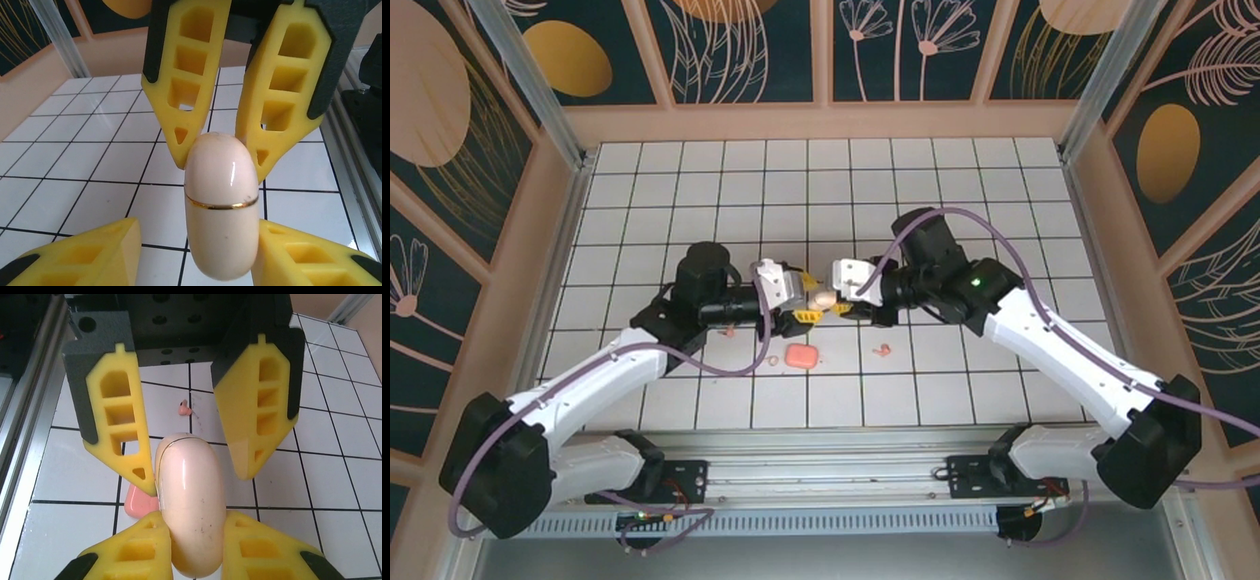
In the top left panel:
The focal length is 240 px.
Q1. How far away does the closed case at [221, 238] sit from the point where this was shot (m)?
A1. About 0.066 m.

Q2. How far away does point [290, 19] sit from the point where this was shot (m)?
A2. About 0.075 m.

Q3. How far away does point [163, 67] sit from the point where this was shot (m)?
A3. About 0.082 m.

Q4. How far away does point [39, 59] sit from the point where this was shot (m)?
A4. About 0.667 m.

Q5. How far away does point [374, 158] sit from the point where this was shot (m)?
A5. About 0.342 m.

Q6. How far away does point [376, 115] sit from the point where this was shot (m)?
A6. About 0.367 m.

